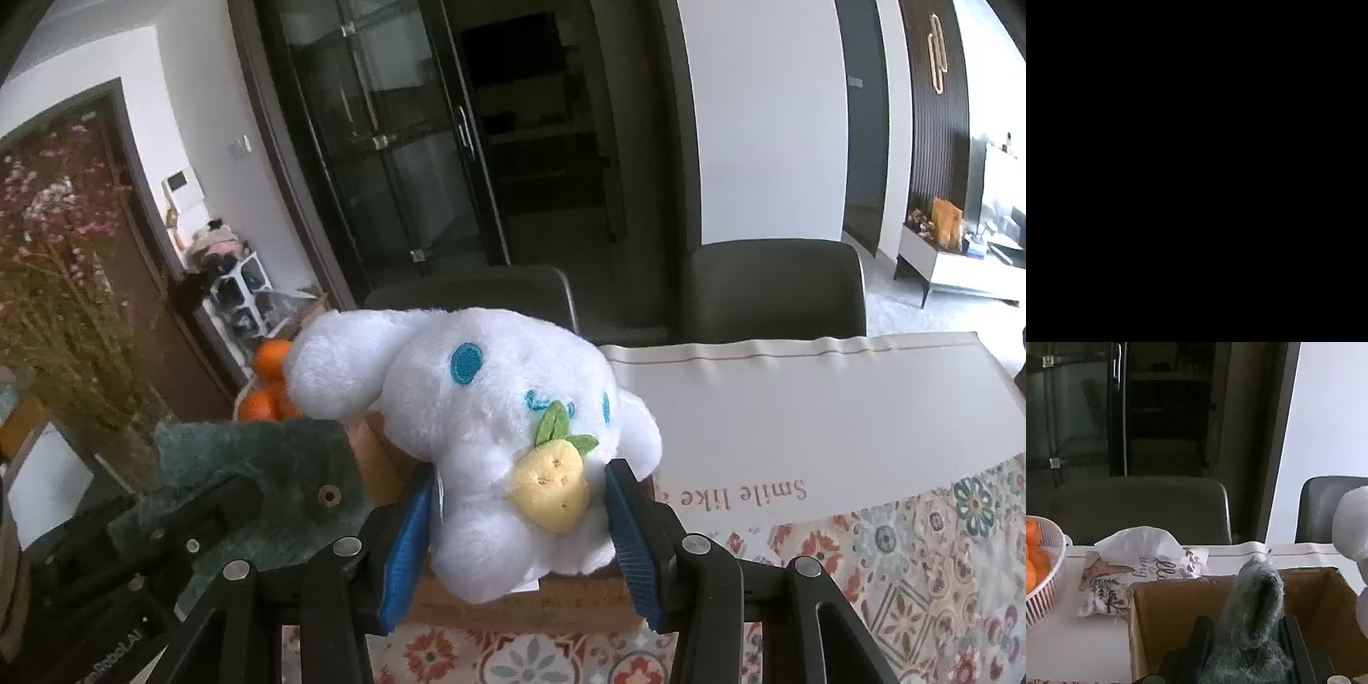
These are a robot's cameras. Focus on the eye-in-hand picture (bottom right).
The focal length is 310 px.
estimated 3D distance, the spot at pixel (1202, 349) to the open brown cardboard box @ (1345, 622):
5 feet
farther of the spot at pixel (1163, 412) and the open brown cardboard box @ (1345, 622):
The spot at pixel (1163, 412)
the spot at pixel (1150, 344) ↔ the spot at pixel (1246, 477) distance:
3 feet
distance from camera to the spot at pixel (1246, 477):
6 feet
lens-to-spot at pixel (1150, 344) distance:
4 feet
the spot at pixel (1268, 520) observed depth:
5 feet
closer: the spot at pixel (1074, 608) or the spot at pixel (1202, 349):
The spot at pixel (1074, 608)
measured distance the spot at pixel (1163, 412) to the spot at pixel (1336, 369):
3 feet
